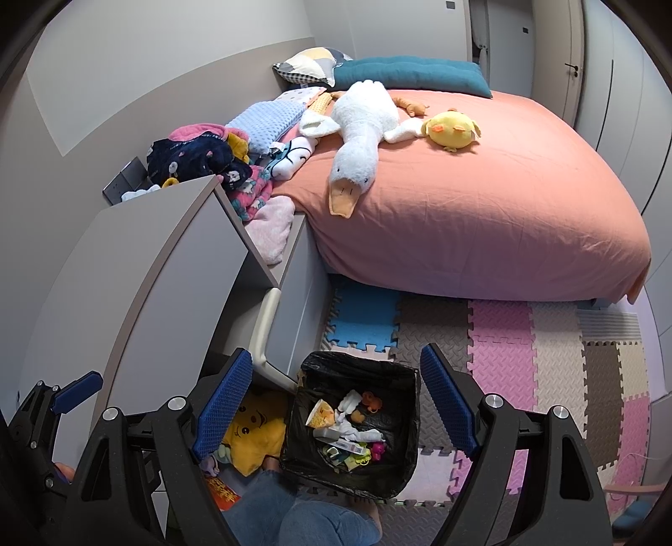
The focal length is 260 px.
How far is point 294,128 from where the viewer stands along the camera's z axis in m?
0.86

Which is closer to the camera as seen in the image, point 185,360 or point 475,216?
point 185,360

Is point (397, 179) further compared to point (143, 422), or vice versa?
point (397, 179)

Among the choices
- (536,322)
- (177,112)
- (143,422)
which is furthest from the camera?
(536,322)

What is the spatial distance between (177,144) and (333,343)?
34.10 inches

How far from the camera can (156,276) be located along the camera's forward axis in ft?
0.88

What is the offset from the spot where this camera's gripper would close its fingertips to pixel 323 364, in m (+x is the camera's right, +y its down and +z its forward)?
(-0.037, 0.198, 0.585)

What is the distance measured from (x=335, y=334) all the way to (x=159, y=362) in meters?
0.75

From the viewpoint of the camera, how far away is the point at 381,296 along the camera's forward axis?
3.369 feet

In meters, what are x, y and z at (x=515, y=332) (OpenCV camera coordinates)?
(0.694, 0.192, 0.812)

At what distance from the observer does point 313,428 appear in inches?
28.27

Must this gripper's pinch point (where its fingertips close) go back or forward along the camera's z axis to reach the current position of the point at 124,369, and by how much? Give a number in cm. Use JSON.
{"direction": "forward", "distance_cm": 8.4}

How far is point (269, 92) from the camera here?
123.6 centimetres

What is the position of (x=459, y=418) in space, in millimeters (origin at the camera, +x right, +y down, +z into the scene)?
(42, 47, 72)

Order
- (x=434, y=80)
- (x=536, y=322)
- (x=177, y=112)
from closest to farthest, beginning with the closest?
(x=177, y=112) < (x=536, y=322) < (x=434, y=80)

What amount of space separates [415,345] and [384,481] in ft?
1.61

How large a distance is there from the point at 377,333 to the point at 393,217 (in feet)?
1.48

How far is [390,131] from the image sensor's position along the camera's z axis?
0.81 meters

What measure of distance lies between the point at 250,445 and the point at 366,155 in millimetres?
959

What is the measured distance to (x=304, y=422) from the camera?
0.70 meters

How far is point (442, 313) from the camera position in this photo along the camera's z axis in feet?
3.05

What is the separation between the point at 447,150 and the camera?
77.9cm

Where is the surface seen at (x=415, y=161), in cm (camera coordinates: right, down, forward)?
(26.1, -39.5, 75.2)

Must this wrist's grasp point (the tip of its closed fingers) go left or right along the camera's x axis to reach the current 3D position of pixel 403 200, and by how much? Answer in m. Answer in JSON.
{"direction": "right", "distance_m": 0.189}

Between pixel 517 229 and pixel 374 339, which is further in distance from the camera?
pixel 374 339

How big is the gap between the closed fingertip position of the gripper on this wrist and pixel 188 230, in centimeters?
30.6

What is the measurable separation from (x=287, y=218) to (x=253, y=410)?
0.63m
